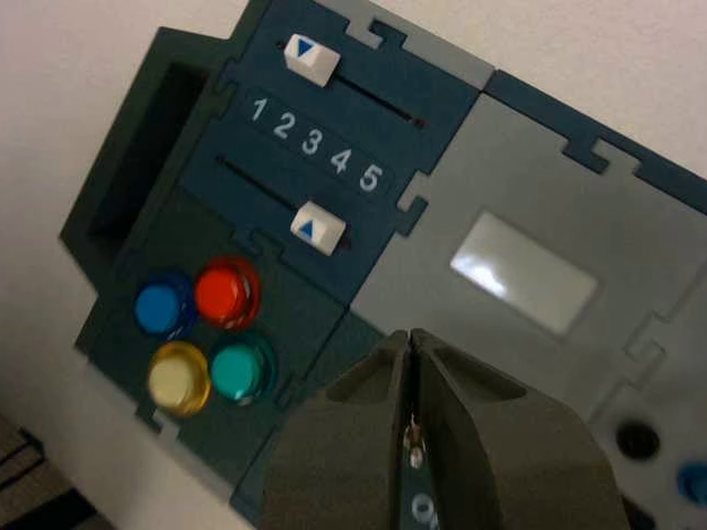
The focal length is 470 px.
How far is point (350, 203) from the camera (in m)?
0.190
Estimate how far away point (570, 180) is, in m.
0.168
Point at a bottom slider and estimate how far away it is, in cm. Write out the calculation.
Location: (317, 228)
Opposite edges: (296, 214), (339, 240)
Size in the image = sqrt((339 - 296)^2 + (240 - 214)^2) = 50 px
Physical size ≈ 1.9 cm
Depth = focal length * physical size / size in the image = 470 * 1.9 / 50 = 17.9 cm
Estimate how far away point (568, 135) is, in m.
0.168
